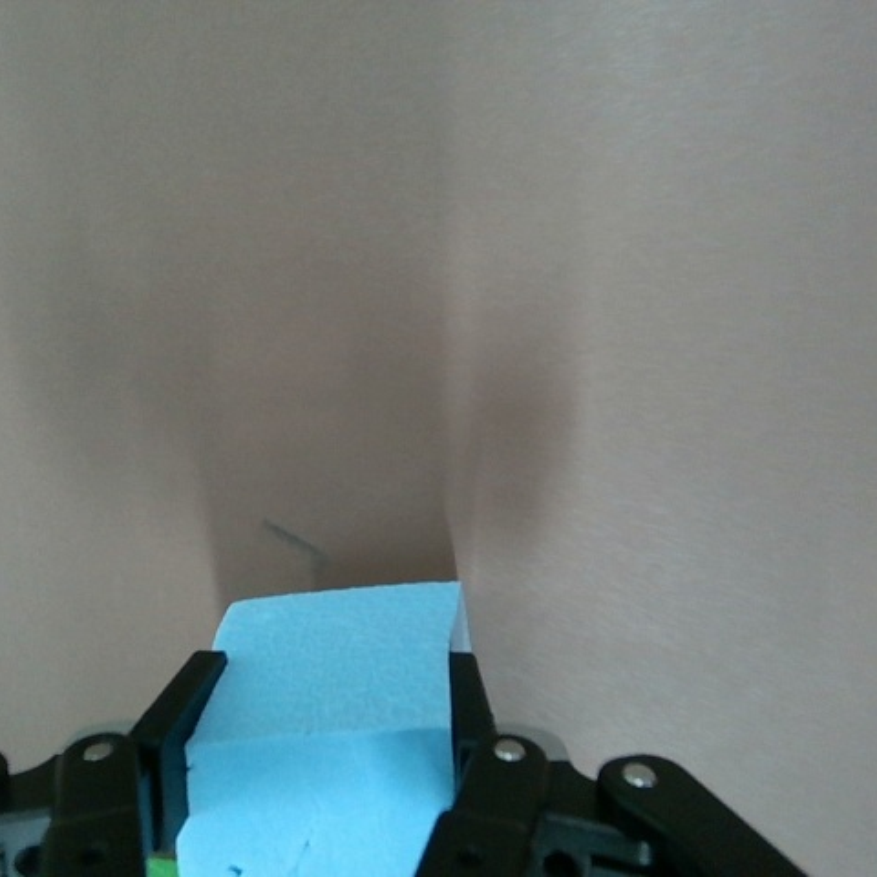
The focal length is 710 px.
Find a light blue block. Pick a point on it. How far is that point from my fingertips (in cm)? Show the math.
Where the fingertips would meet: at (330, 714), depth ≈ 16.4 cm
Light blue block: at (318, 750), depth ≈ 12.4 cm
Forward = object depth − fingertip depth = 12.4 − 16.4 = -4.0 cm
Right of the fingertips ≈ 0.1 cm
Down from the fingertips ≈ -0.9 cm
Straight-line distance = √(forward² + right² + down²) = √((-4.0)² + 0.1² + (-0.9)²) = 4.1 cm
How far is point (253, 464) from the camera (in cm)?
19.1
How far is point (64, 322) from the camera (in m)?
0.19
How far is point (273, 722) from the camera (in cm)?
12.8
